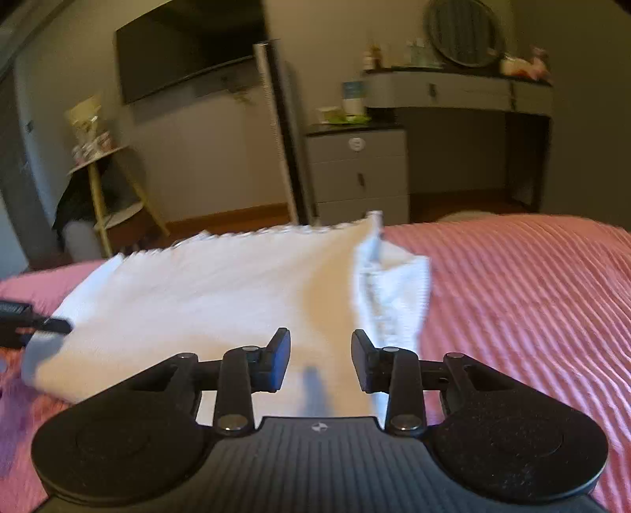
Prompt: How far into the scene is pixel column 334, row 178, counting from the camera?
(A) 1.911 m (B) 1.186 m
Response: B

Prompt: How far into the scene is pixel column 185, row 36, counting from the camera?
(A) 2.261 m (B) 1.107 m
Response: B

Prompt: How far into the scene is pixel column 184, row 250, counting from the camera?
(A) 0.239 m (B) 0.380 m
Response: B

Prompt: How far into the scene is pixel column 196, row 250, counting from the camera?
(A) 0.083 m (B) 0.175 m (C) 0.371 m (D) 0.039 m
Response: C

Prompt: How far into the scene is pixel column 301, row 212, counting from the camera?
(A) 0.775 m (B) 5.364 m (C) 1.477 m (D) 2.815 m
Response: C

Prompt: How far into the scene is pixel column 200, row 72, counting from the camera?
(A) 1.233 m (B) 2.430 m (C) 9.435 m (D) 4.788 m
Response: A

